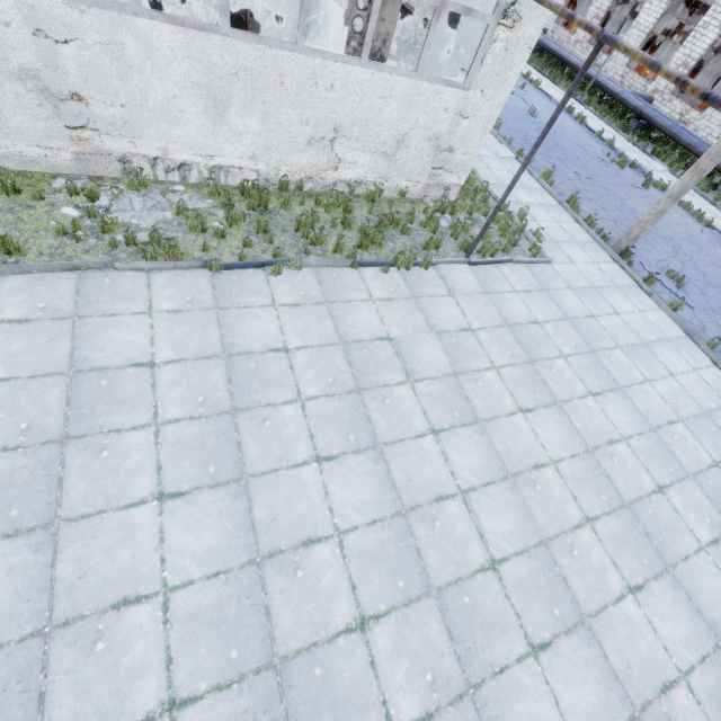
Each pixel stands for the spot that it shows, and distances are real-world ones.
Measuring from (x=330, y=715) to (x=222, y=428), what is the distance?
11.2ft

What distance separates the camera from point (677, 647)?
5023mm

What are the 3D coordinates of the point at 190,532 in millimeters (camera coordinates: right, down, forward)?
(-2006, 2033, 4266)

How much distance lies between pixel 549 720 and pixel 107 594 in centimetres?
512

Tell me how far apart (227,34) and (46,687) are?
915 centimetres

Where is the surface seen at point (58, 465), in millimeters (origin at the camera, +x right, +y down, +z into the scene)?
(-3599, 1253, 4289)

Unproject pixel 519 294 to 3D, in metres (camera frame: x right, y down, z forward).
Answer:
(3.97, -1.64, 8.98)

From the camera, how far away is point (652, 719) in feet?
14.6

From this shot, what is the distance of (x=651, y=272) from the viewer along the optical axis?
38.2 feet

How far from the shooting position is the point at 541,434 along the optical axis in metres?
6.57

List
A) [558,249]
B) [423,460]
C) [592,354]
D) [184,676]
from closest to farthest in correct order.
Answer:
[184,676] → [423,460] → [592,354] → [558,249]

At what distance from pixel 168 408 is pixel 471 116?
943 cm

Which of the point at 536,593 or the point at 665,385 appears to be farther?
the point at 665,385

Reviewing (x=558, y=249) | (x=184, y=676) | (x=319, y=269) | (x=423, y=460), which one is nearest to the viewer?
(x=184, y=676)

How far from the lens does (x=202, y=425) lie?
502 centimetres

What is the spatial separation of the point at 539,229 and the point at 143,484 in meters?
11.4

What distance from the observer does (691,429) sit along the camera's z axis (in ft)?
25.5

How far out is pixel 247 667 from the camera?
3723mm

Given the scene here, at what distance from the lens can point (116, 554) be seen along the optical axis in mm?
3961

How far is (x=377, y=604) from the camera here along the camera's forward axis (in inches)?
171

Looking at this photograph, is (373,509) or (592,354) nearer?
(373,509)

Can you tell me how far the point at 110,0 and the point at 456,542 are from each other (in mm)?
9619

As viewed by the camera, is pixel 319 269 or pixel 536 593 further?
pixel 319 269
